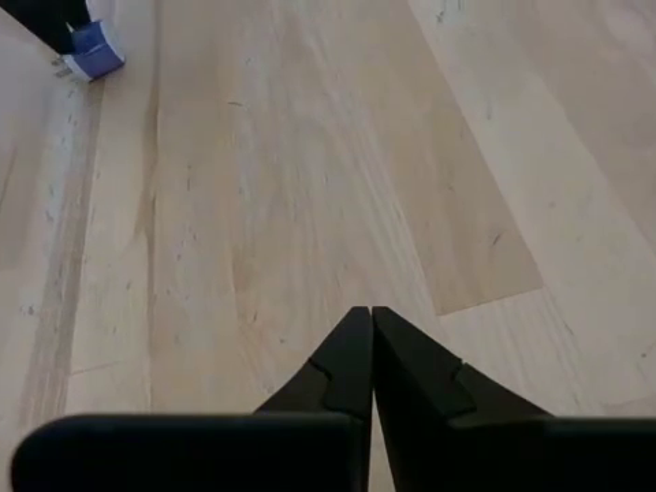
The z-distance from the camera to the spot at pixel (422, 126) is 25 cm.
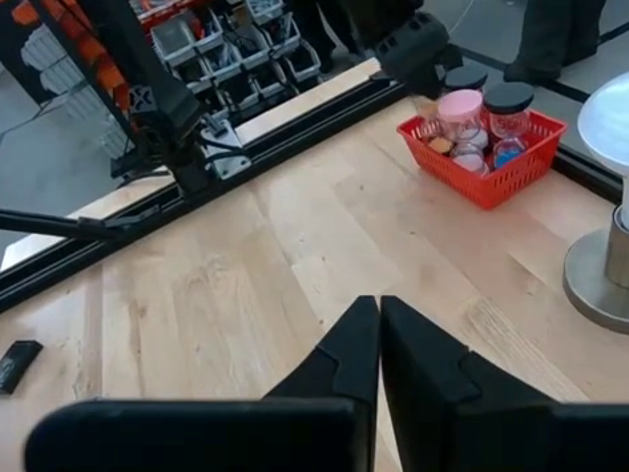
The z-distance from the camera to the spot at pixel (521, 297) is 37 cm.
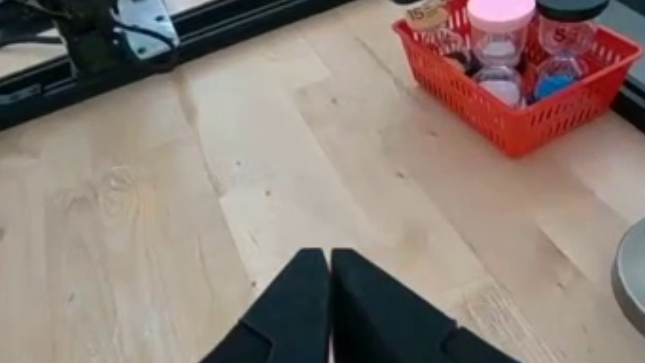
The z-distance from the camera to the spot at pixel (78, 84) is 60 cm.
